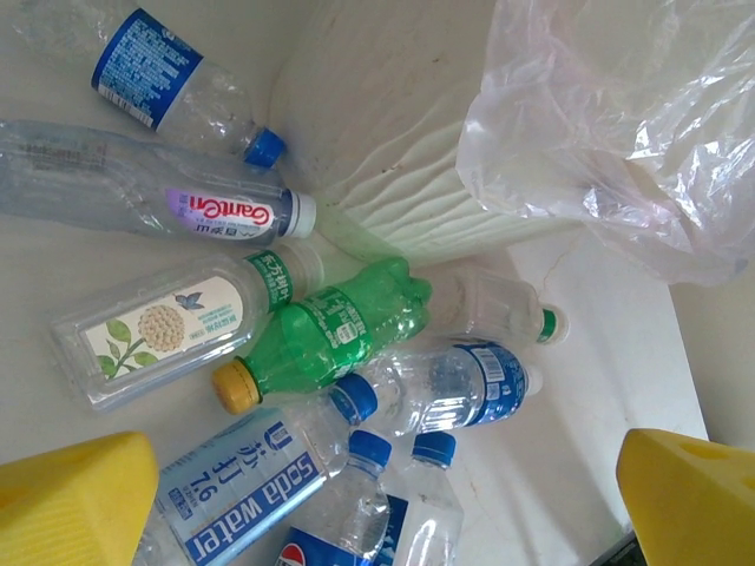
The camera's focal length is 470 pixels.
Estimate the offset from the camera to the green bottle in inches, expressed along x right, y down, z forward.
(-1.4, 1.3, 11.1)
